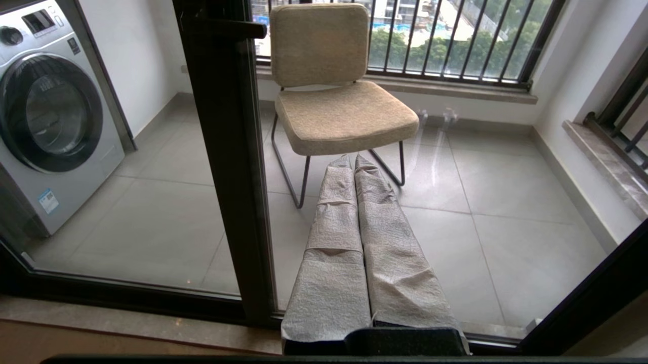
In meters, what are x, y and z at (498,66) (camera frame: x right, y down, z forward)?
(1.098, -0.806, 2.090)

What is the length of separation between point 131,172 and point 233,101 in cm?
147.9

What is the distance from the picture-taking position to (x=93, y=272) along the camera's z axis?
51.81 inches

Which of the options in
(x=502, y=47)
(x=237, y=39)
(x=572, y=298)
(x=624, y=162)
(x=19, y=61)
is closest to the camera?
(x=237, y=39)

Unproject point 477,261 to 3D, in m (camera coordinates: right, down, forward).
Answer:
(0.643, 0.293, 1.413)

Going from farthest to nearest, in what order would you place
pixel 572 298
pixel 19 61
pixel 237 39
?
1. pixel 19 61
2. pixel 572 298
3. pixel 237 39

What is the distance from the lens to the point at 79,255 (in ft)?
4.495

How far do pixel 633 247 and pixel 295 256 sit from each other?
1.051 meters

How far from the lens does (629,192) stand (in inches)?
54.16

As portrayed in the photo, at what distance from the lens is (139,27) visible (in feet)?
5.861

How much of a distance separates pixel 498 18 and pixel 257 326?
2080 mm

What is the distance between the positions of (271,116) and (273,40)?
651mm

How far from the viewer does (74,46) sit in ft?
4.479

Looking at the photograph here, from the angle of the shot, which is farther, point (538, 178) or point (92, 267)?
point (538, 178)

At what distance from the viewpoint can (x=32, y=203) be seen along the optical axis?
126.8cm

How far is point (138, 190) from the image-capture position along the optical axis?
1.647 m

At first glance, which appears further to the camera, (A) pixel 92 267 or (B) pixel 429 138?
(B) pixel 429 138

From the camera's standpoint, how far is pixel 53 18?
127.4 cm

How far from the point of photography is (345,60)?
5.574ft

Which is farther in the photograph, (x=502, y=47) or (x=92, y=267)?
(x=502, y=47)

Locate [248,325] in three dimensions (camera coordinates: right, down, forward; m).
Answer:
(-0.266, 0.458, 1.144)

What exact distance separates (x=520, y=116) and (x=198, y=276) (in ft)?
6.885

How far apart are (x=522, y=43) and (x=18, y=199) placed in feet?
8.586
